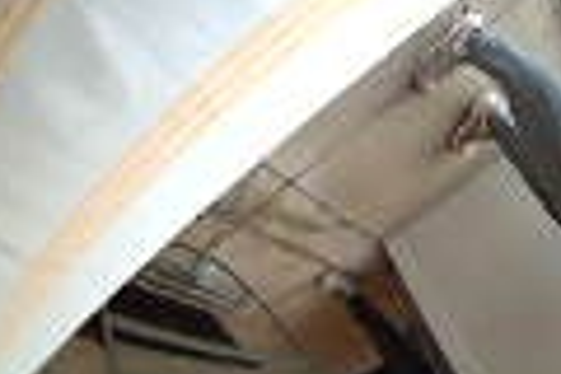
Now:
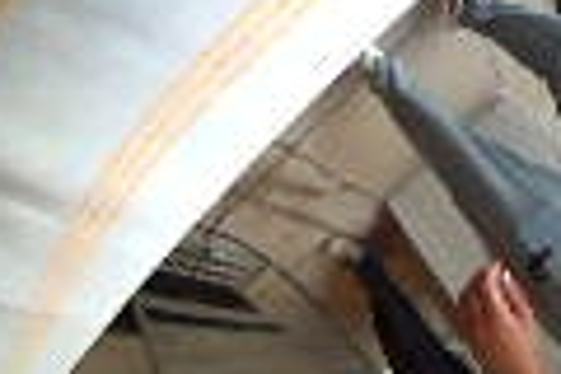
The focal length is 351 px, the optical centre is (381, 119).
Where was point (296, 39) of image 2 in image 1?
[191, 153]
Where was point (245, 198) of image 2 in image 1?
[241, 225]
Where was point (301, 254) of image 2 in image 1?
[293, 287]
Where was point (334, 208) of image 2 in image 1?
[330, 243]
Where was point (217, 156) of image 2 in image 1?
[134, 238]
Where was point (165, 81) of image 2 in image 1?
[81, 181]
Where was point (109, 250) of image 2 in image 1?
[55, 294]
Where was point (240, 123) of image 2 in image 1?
[150, 216]
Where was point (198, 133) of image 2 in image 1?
[115, 220]
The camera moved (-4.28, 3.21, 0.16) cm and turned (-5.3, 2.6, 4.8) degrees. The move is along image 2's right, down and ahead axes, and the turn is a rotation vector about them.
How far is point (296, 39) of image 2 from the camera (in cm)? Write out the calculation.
Match in image 1: (191, 153)
Lens distortion: too large to triangulate
Estimated depth: about 10.8 cm
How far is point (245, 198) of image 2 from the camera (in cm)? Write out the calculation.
Match in image 1: (241, 225)
Lens distortion: too large to triangulate
Estimated depth: about 120.6 cm
